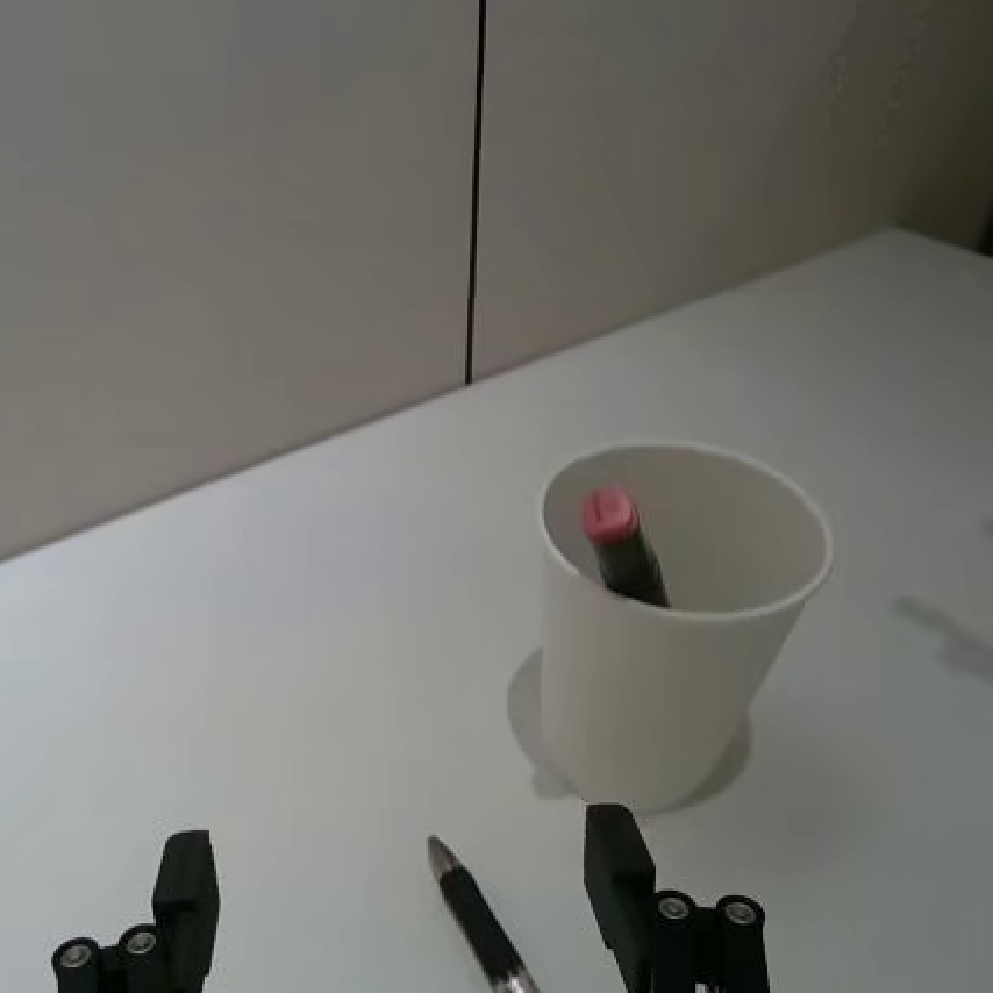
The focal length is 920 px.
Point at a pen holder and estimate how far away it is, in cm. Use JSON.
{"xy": [649, 687], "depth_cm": 26.8}
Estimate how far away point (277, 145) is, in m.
0.415
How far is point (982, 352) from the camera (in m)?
0.584
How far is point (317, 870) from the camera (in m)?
0.308
